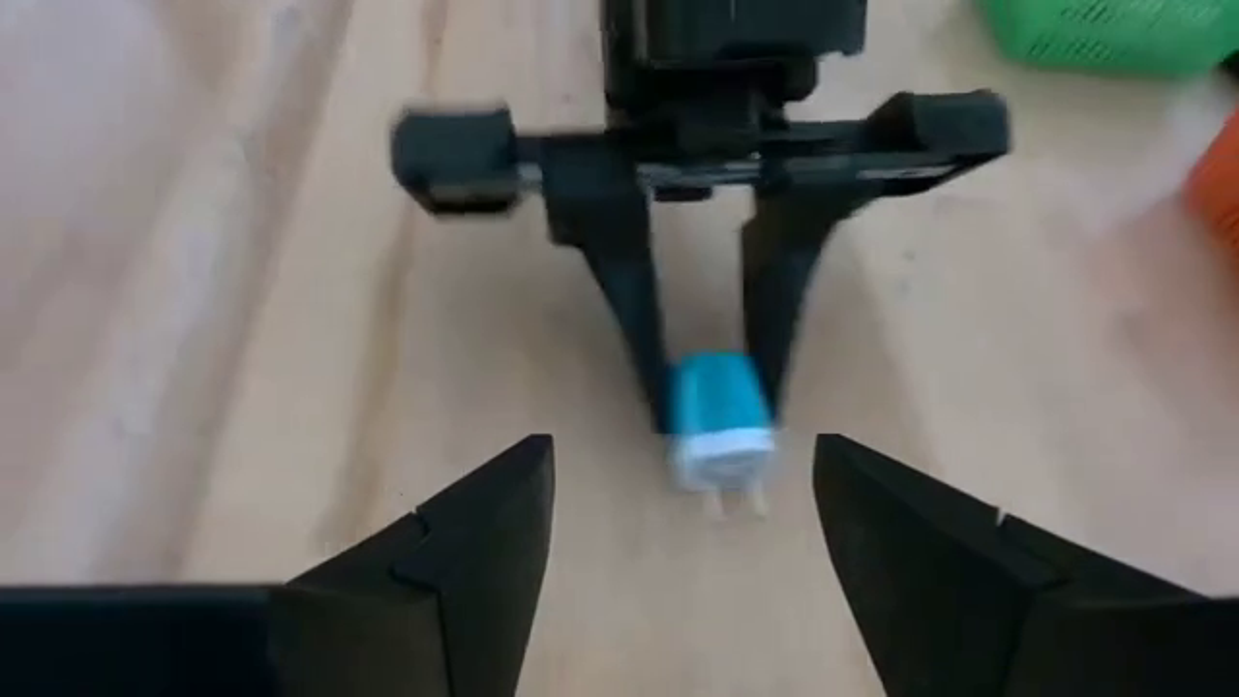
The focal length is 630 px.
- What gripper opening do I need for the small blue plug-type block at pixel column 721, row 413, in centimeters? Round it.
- 3 cm
